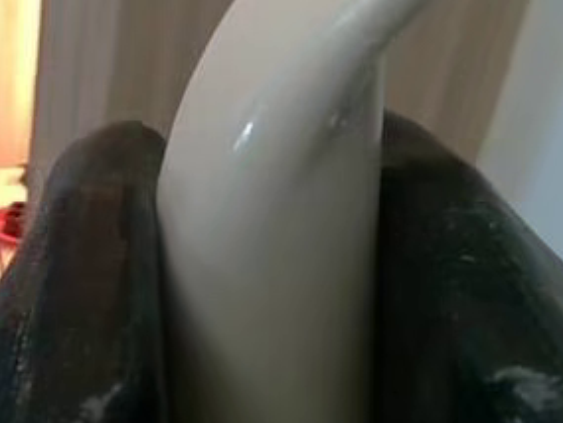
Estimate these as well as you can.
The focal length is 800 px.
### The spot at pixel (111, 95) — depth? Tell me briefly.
Roughly 75.9 centimeters from the viewpoint.

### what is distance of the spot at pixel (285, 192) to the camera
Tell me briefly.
Estimated at 6.3 centimeters.

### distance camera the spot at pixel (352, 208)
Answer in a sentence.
It's roughly 6.8 centimeters from the lens.

